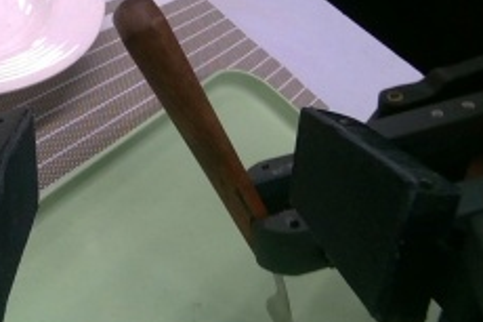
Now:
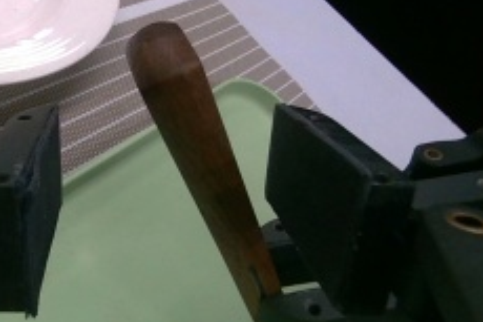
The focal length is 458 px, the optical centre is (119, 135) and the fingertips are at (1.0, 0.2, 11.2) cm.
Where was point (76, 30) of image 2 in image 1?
[66, 37]
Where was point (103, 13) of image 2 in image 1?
[91, 19]
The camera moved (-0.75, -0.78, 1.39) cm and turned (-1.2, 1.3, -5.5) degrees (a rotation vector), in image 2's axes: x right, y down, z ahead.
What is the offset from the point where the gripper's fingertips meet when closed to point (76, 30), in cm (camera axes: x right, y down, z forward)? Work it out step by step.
In image 1: (66, 37)
Lens distortion: small
Corrected for the turn = (66, 37) rotated by (1.2, -1.3, 5.5) degrees = (65, 21)
Shift in x = 65 − 76 = -11 px
Pixels from centre = 65 − 119 = -54 px
Depth = (focal length × move right − pixels from centre × move ahead) / shift = (458 × (-0.75) − (-54) × 1.39) / (-11) = (-343.5 − (-75.06)) / (-11) = -268.44 / (-11) = 24.4 cm
Right of the camera = (x − centre x) × depth / focal length = (76 − 119) × 24.4 / 458 = -2.3 cm
Down from the camera = (y − centre y) × depth / focal length = (30 − 135) × 24.4 / 458 = -5.6 cm
From the fingertips = (right, down, depth) − fingertips = (-2.3, -5.6, 24.4) − (1.0, 0.2, 11.2) = (-3.3, -5.8, 13.2) cm
Between the fingers? no
